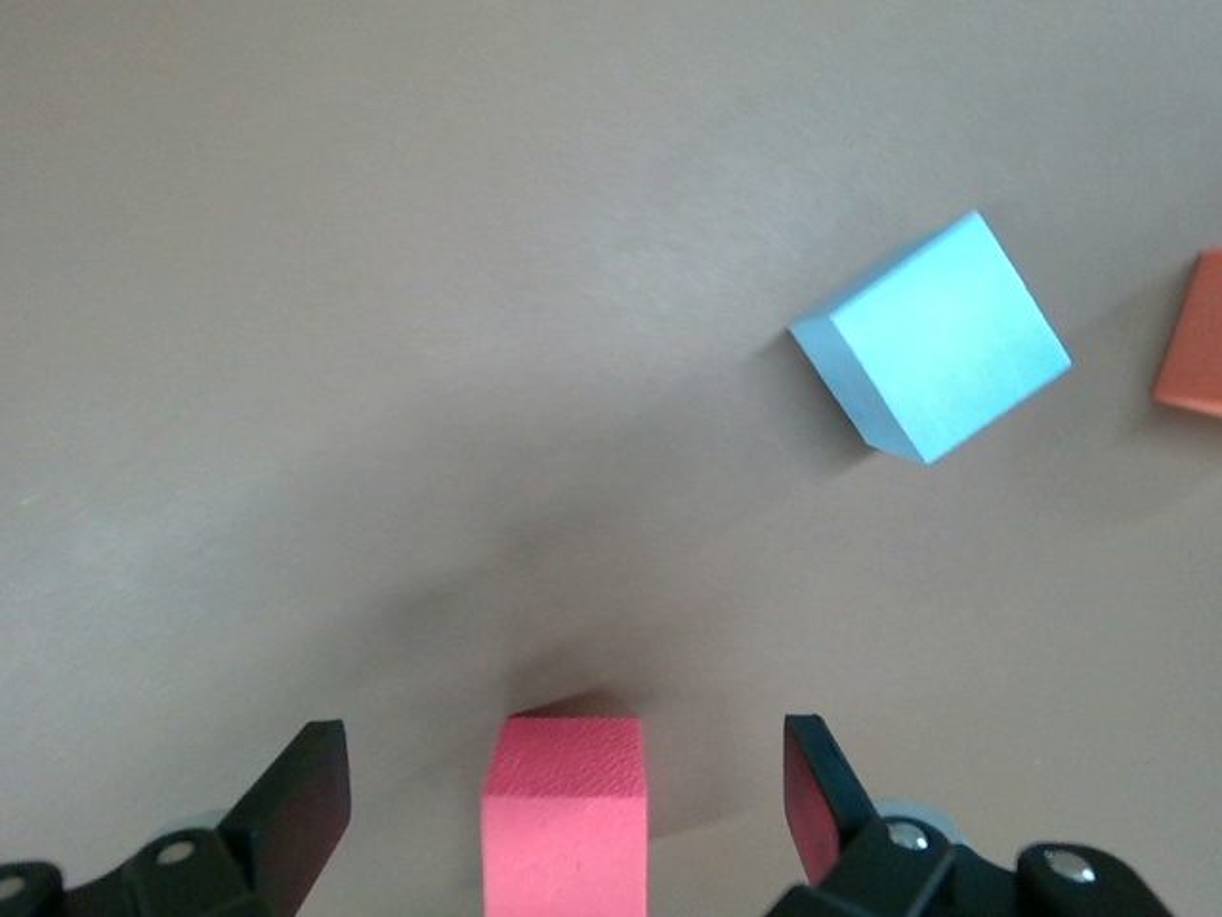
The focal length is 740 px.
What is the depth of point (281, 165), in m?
0.29
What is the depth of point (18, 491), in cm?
30.5
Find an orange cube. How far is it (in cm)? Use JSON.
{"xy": [1192, 337], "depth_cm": 28.7}
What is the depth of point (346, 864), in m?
0.33
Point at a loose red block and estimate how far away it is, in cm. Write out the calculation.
Pixel: (568, 812)
Endpoints: (482, 814), (646, 814)
Size in the image = 646 − 482 = 164 px
Actual size ≈ 5.9 cm
Depth = focal length × actual size / size in the image = 740 × 5.9 / 164 = 26.6 cm
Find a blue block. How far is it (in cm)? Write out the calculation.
Pixel: (930, 339)
Endpoints: (882, 267), (983, 427)
Size in the image = √((983 − 882)² + (427 − 267)²) = 189 px
Actual size ≈ 6.3 cm
Depth = focal length × actual size / size in the image = 740 × 6.3 / 189 = 24.7 cm
